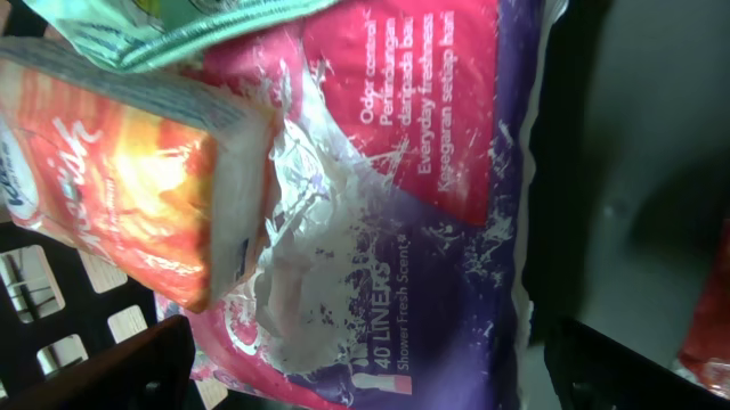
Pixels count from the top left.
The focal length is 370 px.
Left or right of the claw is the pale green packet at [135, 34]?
left
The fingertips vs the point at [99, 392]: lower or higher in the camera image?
higher
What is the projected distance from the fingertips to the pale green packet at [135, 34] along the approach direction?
0.019 m
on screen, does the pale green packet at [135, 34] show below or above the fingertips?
above
